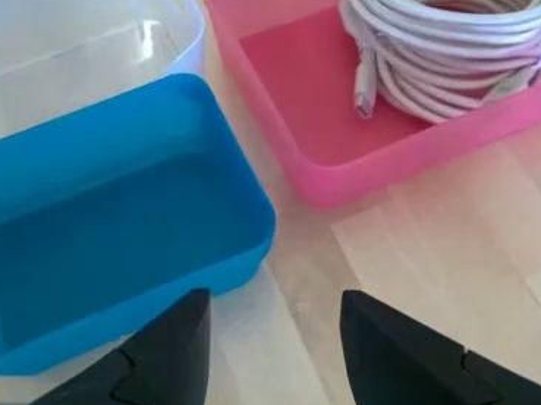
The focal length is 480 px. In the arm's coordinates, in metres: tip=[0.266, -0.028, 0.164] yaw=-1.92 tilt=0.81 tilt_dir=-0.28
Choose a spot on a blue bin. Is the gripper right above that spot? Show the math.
Blue bin: at (85, 238)
Spot straight below the gripper: (279, 398)
Error right in the image: about -0.126 m
Error up in the image: about 0.102 m
Image right, in the arm's axes = (cos(yaw), sin(yaw)) = (cos(-1.92), sin(-1.92)) = (-0.342, -0.940)
Image up, in the arm's axes = (-sin(yaw), cos(yaw)) = (0.940, -0.342)
Move = error right * image right + error up * image up = -0.126 * (-0.342, -0.940) + 0.102 * (0.940, -0.342) = (0.139, 0.084) m
New position = tip + move = (0.266, -0.028) + (0.139, 0.084) = (0.405, 0.056) m
Length of the move = sqrt(0.139^2 + 0.084^2) = 0.162 m
Lined up (within 0.02 m)? 0.162 >= 0.02, so no
